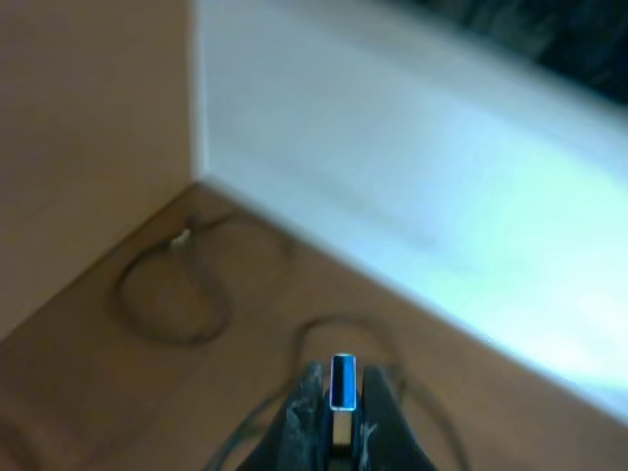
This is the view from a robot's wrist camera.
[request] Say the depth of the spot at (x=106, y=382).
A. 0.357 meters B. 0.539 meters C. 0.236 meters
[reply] B
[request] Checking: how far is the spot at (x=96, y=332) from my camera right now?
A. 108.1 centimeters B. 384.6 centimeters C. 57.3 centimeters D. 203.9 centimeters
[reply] C
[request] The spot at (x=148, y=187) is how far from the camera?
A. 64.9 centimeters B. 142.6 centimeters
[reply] A
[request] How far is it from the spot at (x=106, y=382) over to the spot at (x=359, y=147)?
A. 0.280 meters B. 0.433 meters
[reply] B
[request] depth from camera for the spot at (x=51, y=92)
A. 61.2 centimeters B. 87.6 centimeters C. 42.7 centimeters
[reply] C
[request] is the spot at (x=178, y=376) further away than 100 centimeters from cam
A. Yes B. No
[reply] B
